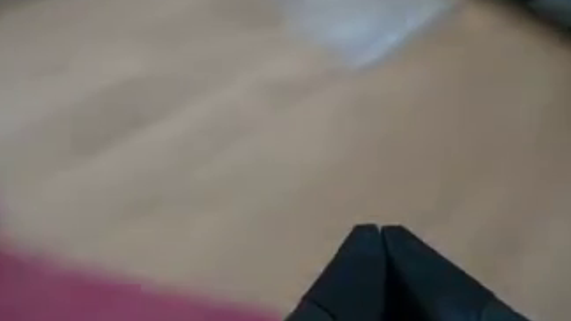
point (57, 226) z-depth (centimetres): 29.6
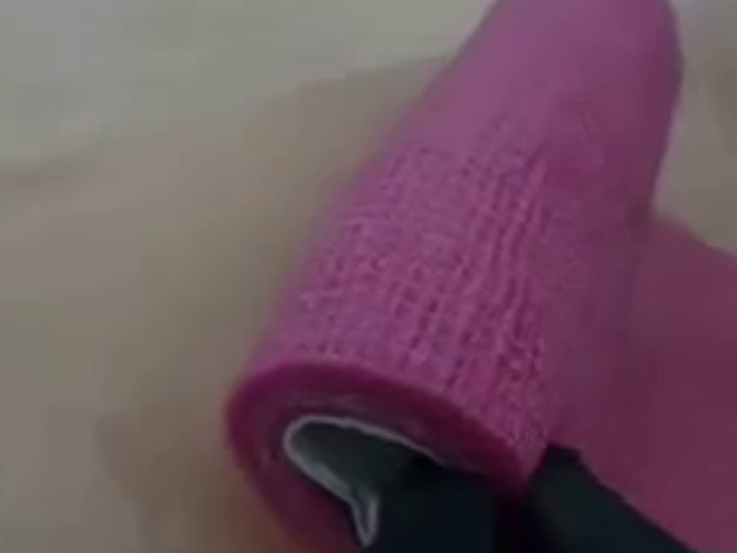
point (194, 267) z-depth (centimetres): 15.7
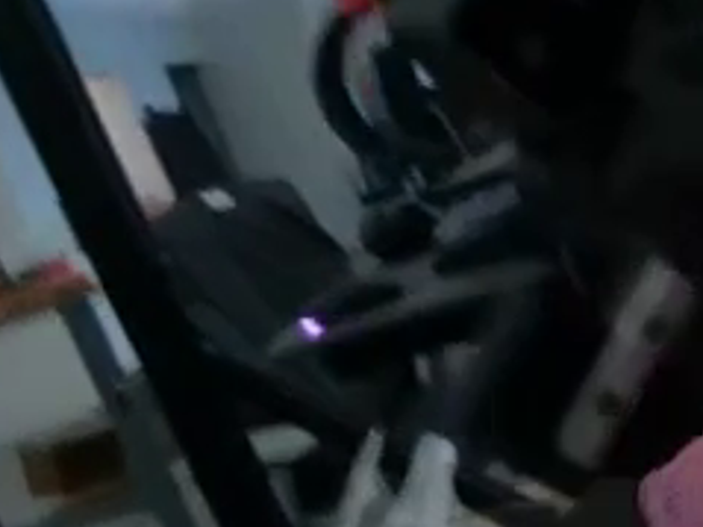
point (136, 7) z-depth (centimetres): 545.8
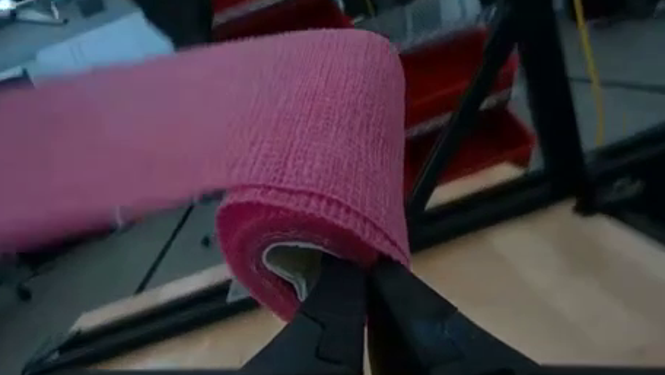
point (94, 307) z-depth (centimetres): 302.8
